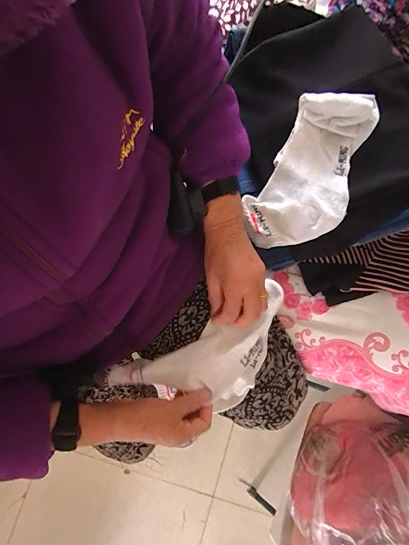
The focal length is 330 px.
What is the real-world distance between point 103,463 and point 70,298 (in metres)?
1.016

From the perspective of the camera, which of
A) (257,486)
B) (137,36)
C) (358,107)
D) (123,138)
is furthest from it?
(257,486)

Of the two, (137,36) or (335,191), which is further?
(335,191)

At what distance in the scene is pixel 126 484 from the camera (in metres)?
1.081

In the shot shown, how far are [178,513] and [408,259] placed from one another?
1.068 meters

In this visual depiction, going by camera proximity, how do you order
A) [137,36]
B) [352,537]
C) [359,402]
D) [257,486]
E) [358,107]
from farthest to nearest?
[257,486], [359,402], [352,537], [358,107], [137,36]

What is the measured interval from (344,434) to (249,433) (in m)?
0.502

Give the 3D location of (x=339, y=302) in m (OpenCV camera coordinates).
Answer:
(0.219, 0.048, 0.526)

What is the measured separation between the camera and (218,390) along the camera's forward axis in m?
0.423

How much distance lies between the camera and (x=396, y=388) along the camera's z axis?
50.6 cm

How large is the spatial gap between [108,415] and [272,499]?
95.1 cm

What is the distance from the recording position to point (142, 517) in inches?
42.36

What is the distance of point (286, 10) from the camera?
506 millimetres

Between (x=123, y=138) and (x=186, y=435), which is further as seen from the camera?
(x=186, y=435)

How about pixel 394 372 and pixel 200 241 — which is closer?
pixel 200 241

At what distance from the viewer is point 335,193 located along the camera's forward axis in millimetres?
447

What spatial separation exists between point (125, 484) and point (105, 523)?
0.490ft

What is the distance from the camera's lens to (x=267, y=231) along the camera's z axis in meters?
0.462

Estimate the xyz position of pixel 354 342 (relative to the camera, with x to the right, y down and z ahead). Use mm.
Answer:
(242, 112, 520)

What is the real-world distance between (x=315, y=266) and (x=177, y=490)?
0.961 metres

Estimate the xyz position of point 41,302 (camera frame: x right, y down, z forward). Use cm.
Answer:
(-14.4, 2.6, 29.0)

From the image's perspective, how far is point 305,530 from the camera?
65.9 centimetres

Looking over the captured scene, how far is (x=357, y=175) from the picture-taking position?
45.8cm
